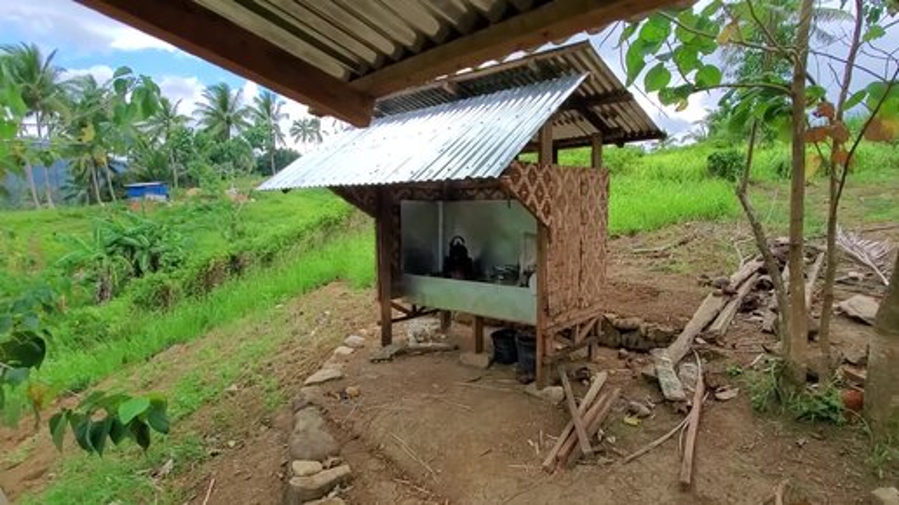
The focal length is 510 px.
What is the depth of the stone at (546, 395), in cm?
446.5
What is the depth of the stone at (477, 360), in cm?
537.9
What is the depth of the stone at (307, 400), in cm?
491.0
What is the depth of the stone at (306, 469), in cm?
376.0
